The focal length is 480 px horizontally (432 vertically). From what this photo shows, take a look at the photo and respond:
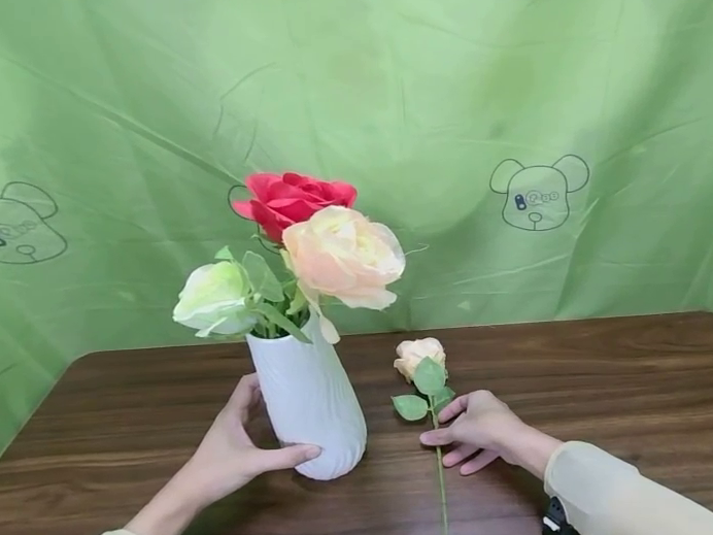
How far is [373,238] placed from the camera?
318 mm

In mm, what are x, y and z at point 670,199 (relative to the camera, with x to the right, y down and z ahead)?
(406, -101, 569)

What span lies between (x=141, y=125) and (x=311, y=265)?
0.356m

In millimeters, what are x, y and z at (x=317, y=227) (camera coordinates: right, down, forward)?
(-22, -26, 293)

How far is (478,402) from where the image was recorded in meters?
0.519

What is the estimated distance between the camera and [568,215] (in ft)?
1.917

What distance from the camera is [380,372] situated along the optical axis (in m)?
0.693

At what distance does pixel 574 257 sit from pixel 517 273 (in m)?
0.082

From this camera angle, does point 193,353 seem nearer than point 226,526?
No

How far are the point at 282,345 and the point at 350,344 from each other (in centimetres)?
35.6

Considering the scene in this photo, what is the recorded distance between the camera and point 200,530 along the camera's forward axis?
520 millimetres

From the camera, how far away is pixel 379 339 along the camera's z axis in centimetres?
74.6

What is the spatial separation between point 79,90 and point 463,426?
1.799 feet

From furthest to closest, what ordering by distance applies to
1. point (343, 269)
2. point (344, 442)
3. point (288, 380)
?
point (344, 442) > point (288, 380) > point (343, 269)

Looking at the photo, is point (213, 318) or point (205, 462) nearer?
point (213, 318)

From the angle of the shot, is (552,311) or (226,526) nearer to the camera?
(226,526)

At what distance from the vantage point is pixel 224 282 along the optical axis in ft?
1.266

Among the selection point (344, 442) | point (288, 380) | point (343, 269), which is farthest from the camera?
point (344, 442)

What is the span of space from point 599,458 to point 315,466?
28.1 centimetres

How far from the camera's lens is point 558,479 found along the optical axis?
396mm

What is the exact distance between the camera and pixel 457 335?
0.708 m

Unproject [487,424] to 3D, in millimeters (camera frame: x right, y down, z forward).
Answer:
(136, 183, 481)

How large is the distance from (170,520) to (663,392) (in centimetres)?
56.9
